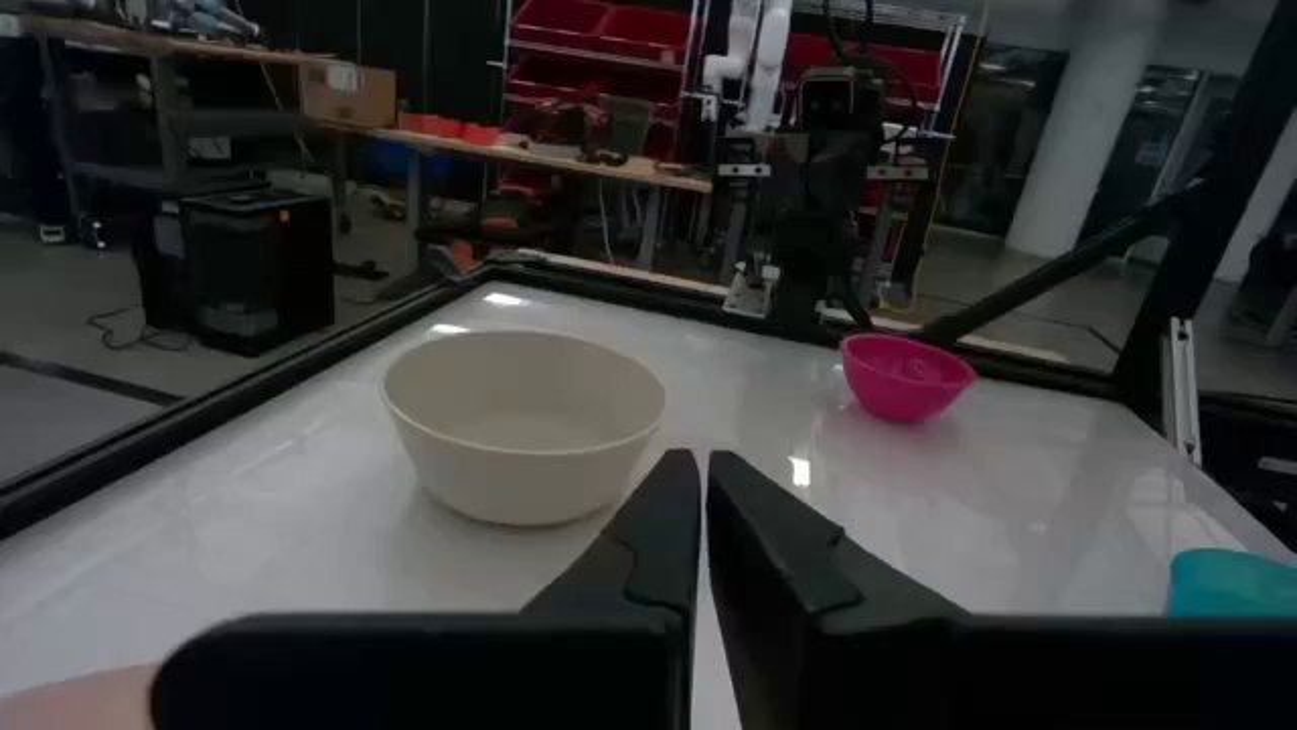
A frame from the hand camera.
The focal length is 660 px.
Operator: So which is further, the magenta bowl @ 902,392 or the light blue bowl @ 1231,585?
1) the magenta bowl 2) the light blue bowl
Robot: 1)
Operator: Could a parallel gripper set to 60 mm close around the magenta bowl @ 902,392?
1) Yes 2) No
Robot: 2)
